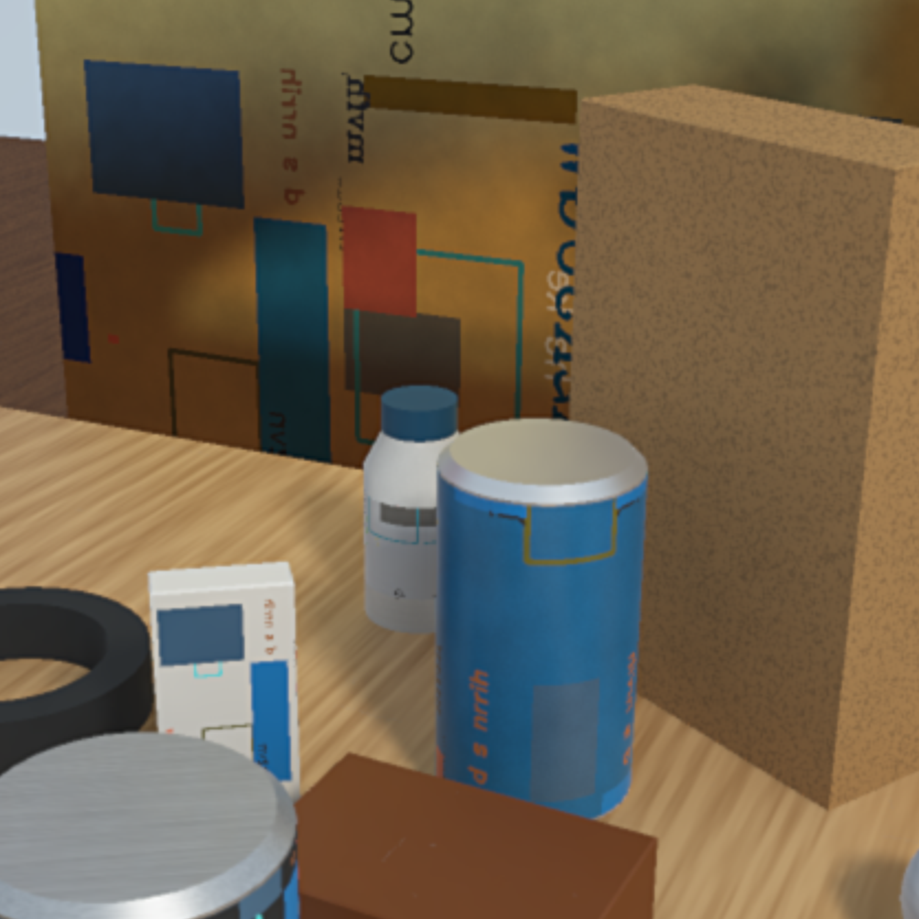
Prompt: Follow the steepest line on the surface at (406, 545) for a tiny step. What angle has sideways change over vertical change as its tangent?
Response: 0 deg

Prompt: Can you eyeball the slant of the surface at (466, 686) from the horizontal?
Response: 90 deg

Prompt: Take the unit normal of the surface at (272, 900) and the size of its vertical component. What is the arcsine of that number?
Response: 0 deg

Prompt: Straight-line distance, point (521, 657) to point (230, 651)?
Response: 0.090 meters

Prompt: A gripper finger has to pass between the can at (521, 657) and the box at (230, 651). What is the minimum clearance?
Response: 0.047 meters

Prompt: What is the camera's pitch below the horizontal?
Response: 21 deg

